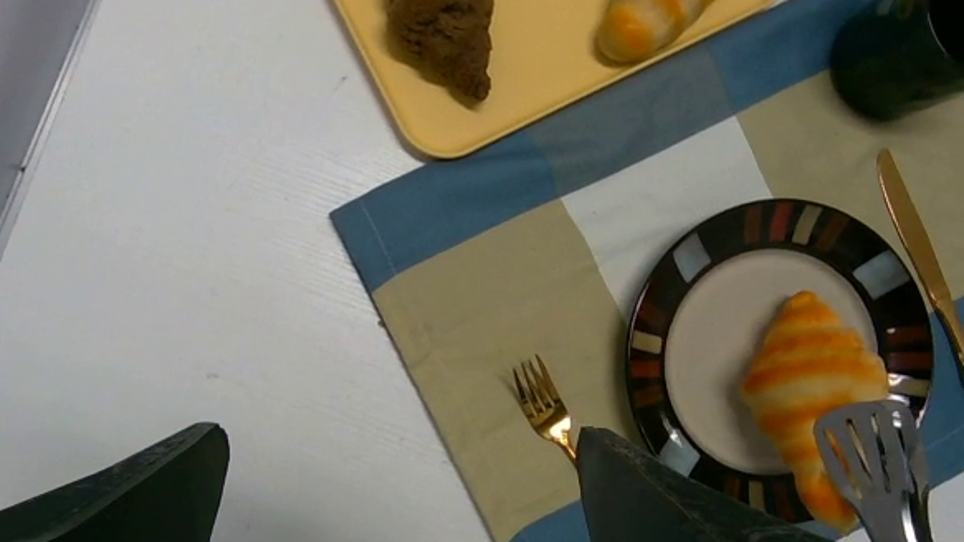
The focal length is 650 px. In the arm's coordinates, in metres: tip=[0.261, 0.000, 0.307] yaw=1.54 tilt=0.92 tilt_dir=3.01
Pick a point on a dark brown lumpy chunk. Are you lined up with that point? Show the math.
Dark brown lumpy chunk: pixel (440, 5)
Going straight down, the gripper lands at: (364, 405)
Offset right in the picture ≈ 0.044 m
Offset up in the picture ≈ 0.248 m
Picture right, in the arm's axes = (cos(yaw), sin(yaw)) = (cos(1.54), sin(1.54)) = (0.031, 1.000)
Picture up, in the arm's axes = (-sin(yaw), cos(yaw)) = (-1.000, 0.031)
Move = offset right × picture right + offset up × picture up = 0.044 × (0.031, 1.000) + 0.248 × (-1.000, 0.031) = (-0.247, 0.052) m
Target = tip + move = (0.261, 0.000) + (-0.247, 0.052) = (0.014, 0.052) m
Distance to move = √((-0.247)² + 0.052²) = 0.252 m
Lined up (within 0.02 m)? 0.252 ≥ 0.02, so no
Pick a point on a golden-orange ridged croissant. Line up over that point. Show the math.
Golden-orange ridged croissant: pixel (816, 366)
Going straight down, the gripper lands at: (364, 405)
Offset right in the picture ≈ 0.284 m
Offset up in the picture ≈ 0.025 m
Picture right, in the arm's axes = (cos(yaw), sin(yaw)) = (cos(1.54), sin(1.54)) = (0.031, 1.000)
Picture up, in the arm's axes = (-sin(yaw), cos(yaw)) = (-1.000, 0.031)
Move = offset right × picture right + offset up × picture up = 0.284 × (0.031, 1.000) + 0.025 × (-1.000, 0.031) = (-0.016, 0.285) m
Target = tip + move = (0.261, 0.000) + (-0.016, 0.285) = (0.245, 0.285) m
Distance to move = √((-0.016)² + 0.285²) = 0.285 m
Lined up already (within 0.02 m)? 0.285 ≥ 0.02, so no
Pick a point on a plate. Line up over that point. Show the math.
Plate: pixel (711, 296)
Going straight down, the gripper lands at: (364, 405)
Offset right in the picture ≈ 0.240 m
Offset up in the picture ≈ 0.074 m
Picture right, in the arm's axes = (cos(yaw), sin(yaw)) = (cos(1.54), sin(1.54)) = (0.031, 1.000)
Picture up, in the arm's axes = (-sin(yaw), cos(yaw)) = (-1.000, 0.031)
Move = offset right × picture right + offset up × picture up = 0.240 × (0.031, 1.000) + 0.074 × (-1.000, 0.031) = (-0.067, 0.242) m
Target = tip + move = (0.261, 0.000) + (-0.067, 0.242) = (0.194, 0.242) m
Distance to move = √((-0.067)² + 0.242²) = 0.251 m
Lined up already (within 0.02 m)? 0.251 ≥ 0.02, so no
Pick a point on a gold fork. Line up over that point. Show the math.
Gold fork: pixel (543, 407)
Going straight down, the gripper lands at: (364, 405)
Offset right in the picture ≈ 0.122 m
Offset up in the picture ≈ -0.002 m
Picture right, in the arm's axes = (cos(yaw), sin(yaw)) = (cos(1.54), sin(1.54)) = (0.031, 1.000)
Picture up, in the arm's axes = (-sin(yaw), cos(yaw)) = (-1.000, 0.031)
Move = offset right × picture right + offset up × picture up = 0.122 × (0.031, 1.000) + (-0.002) × (-1.000, 0.031) = (0.006, 0.122) m
Target = tip + move = (0.261, 0.000) + (0.006, 0.122) = (0.267, 0.122) m
Distance to move = √(0.006² + 0.122²) = 0.122 m
Lined up already (within 0.02 m)? 0.122 ≥ 0.02, so no
